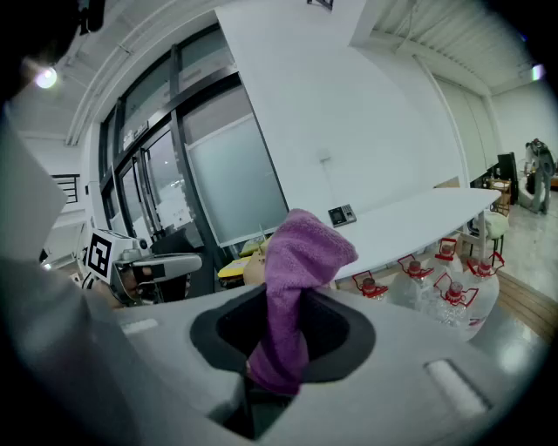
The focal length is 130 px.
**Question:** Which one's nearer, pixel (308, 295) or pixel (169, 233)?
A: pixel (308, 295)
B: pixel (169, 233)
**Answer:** A

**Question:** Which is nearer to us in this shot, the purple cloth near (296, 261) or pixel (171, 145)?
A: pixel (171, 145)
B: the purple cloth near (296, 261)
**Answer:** B

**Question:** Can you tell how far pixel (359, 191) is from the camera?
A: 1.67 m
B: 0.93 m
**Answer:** B

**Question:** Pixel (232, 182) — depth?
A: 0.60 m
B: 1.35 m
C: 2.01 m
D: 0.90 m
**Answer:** B

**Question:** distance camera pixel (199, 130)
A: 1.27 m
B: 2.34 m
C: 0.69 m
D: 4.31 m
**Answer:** A

